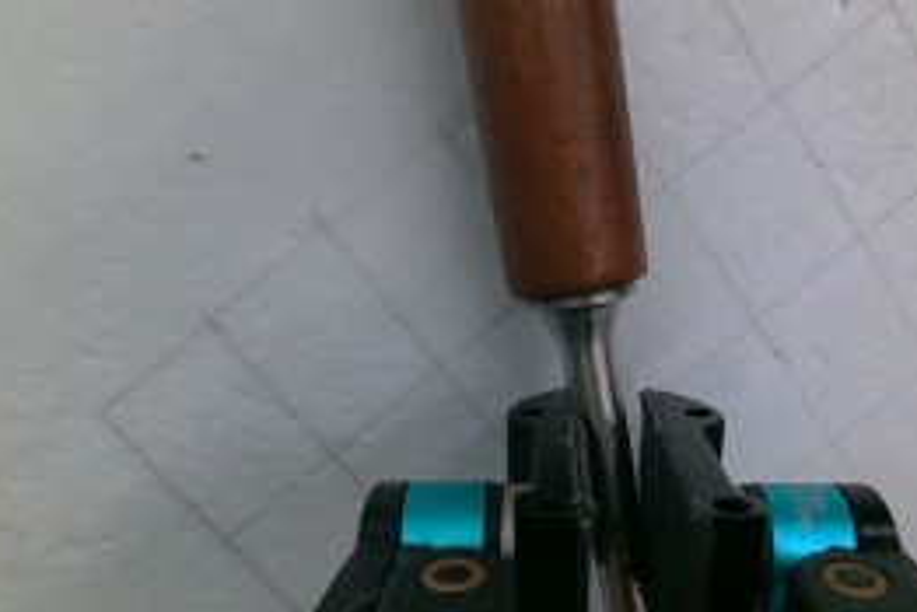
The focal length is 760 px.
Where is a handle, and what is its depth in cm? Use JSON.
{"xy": [544, 54], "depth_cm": 8.0}
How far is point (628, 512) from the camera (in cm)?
8.7
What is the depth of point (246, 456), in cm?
10.6
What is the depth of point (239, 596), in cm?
11.1
